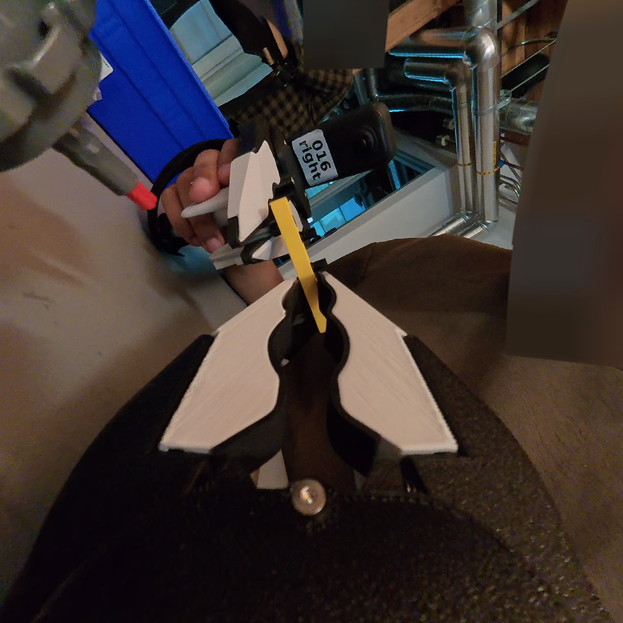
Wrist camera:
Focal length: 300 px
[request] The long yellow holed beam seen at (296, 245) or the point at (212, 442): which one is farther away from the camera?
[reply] long yellow holed beam seen at (296, 245)
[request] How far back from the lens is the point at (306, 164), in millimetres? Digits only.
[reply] 255
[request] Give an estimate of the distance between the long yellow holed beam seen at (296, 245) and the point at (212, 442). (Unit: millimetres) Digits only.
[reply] 99
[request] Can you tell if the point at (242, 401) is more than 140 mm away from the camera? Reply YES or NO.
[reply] NO
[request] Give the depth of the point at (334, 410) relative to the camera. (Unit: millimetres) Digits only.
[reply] 74
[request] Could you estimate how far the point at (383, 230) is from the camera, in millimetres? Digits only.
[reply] 3191
